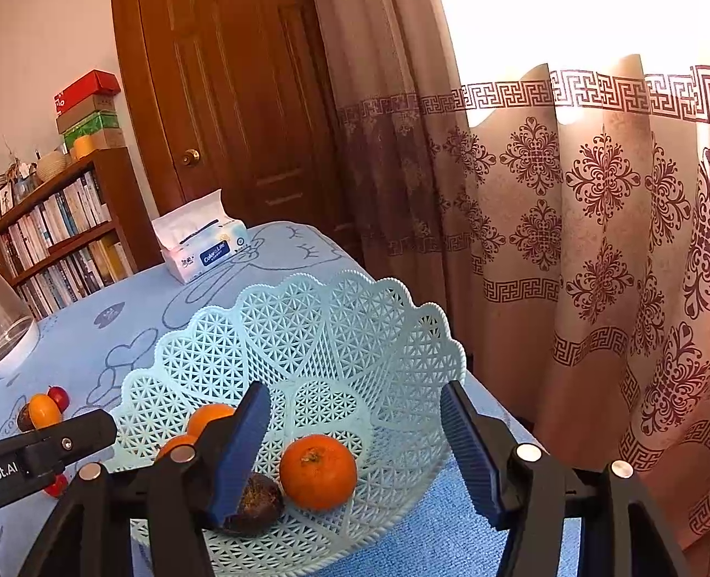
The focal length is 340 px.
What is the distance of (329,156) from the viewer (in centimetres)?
122.9

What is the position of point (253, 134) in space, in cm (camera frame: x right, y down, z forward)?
(-37.9, -58.4, 114.1)

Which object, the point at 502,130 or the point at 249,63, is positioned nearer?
the point at 502,130

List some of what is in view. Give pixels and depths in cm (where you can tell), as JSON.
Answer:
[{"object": "basket", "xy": [411, 300]}, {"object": "dark fruit", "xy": [258, 500], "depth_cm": 13.0}, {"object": "patterned curtain", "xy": [631, 272], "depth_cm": 39.4}]

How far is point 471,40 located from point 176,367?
2.163ft

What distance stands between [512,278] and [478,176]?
0.22 meters

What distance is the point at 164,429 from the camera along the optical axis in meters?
0.19

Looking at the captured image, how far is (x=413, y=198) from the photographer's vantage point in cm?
89.9

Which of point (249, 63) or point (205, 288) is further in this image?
point (249, 63)

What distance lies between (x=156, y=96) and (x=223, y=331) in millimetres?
1257

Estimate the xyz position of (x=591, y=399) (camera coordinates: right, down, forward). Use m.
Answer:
(0.449, 0.205, 0.497)

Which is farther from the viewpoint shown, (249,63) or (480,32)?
(249,63)

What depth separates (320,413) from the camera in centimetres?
20.6

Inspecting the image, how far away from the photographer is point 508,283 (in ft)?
2.16

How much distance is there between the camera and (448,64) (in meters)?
0.58

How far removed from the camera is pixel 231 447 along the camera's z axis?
7.7 centimetres

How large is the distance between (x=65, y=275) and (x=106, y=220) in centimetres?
34.2

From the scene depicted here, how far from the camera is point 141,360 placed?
11.87 inches
